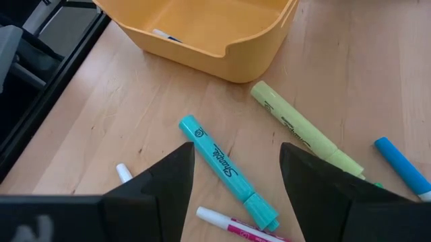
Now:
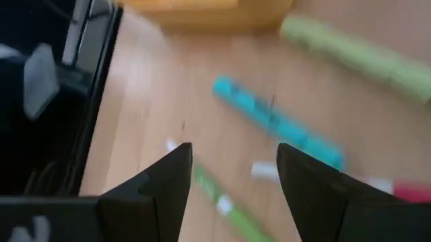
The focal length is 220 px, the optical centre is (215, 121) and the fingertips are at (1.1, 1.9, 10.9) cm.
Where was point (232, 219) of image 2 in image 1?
out of view
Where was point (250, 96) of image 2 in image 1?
[212, 141]
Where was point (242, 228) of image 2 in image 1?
out of view
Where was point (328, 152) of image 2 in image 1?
[268, 212]
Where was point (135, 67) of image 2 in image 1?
[107, 77]
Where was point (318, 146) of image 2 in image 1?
[260, 205]
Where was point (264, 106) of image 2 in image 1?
[222, 155]
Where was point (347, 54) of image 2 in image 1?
[302, 127]
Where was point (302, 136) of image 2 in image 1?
[249, 193]
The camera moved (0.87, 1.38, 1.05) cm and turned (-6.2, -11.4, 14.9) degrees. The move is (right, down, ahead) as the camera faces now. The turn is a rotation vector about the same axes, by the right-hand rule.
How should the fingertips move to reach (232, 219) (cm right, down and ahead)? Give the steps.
In image 1: out of view, so can't triangulate
Estimated depth ~ 17.7 cm
Right of the camera = (x - centre x) * depth / focal length = (232 - 215) * 17.7 / 220 = 1.4 cm
Down from the camera = (y - centre y) * depth / focal length = (219 - 121) * 17.7 / 220 = 7.9 cm
From the fingertips = (right, down, depth) - fingertips = (1.4, 7.9, 17.7) - (1.1, 1.9, 10.9) = (0.3, 6.0, 6.8) cm
Between the fingers? no
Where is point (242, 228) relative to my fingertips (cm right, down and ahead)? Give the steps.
In image 1: out of view, so can't triangulate
Estimated depth ~ 17.3 cm
Right of the camera ~ 2.1 cm
Down from the camera ~ 8.6 cm
From the fingertips = (right, down, depth) - fingertips = (2.1, 8.6, 17.3) - (1.1, 1.9, 10.9) = (1.0, 6.7, 6.4) cm
Between the fingers? no
